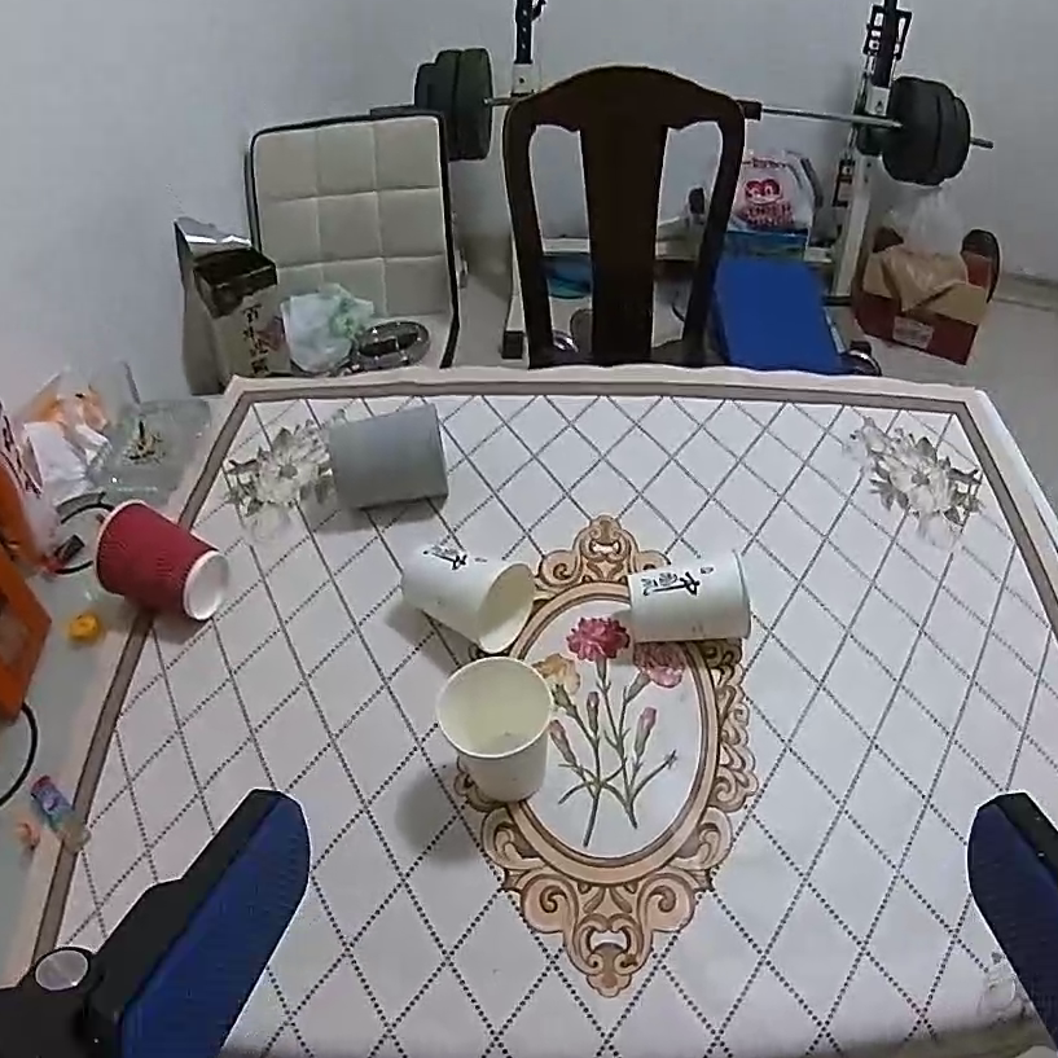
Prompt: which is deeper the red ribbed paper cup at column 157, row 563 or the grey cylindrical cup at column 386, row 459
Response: the grey cylindrical cup

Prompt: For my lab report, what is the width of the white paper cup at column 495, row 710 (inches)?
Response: ~2.8in

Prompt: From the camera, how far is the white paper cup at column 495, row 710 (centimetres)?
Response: ~52.3cm

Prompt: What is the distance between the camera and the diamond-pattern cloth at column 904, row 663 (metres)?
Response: ~0.643m

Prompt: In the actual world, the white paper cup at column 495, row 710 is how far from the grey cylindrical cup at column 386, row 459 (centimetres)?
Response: ~28.5cm

